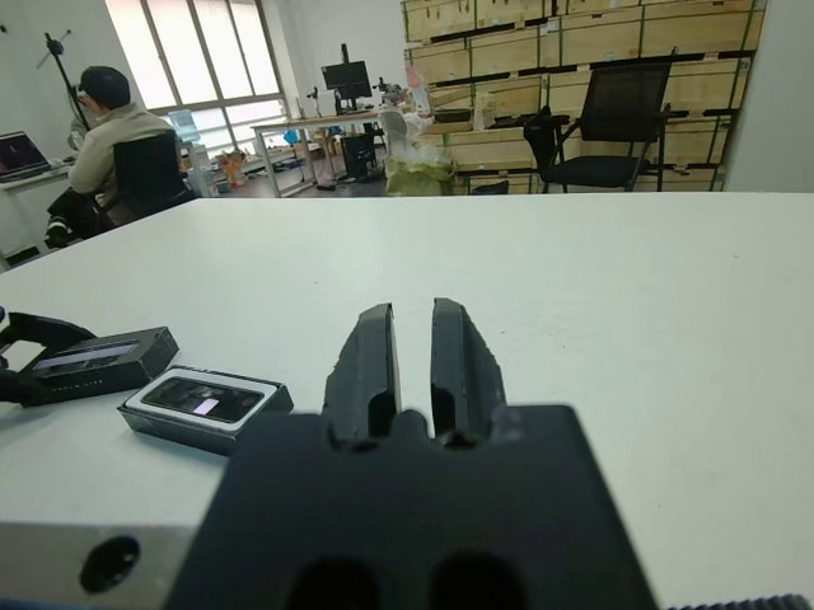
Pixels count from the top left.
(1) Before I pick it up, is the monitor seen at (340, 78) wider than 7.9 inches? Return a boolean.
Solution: True
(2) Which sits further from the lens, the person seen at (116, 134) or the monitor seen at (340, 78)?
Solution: The monitor.
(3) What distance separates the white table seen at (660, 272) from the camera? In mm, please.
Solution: 383 millimeters.
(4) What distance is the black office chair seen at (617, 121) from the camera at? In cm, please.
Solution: 206.2 centimeters.
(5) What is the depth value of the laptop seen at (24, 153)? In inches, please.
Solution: 84.0 inches.
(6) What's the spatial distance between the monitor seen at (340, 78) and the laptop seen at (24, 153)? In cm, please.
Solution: 250.8 centimeters.
